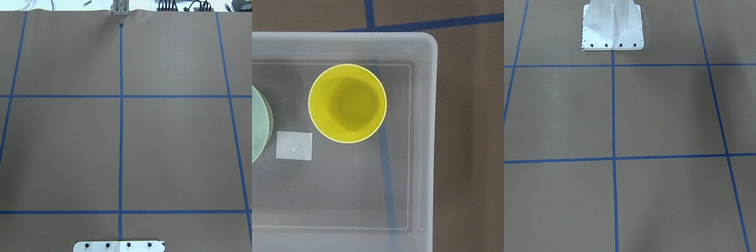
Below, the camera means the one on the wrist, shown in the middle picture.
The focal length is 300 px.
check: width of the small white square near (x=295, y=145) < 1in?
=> no
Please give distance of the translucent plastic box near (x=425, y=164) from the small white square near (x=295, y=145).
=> about 6.9in
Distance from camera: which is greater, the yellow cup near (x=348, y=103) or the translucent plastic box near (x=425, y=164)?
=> the yellow cup
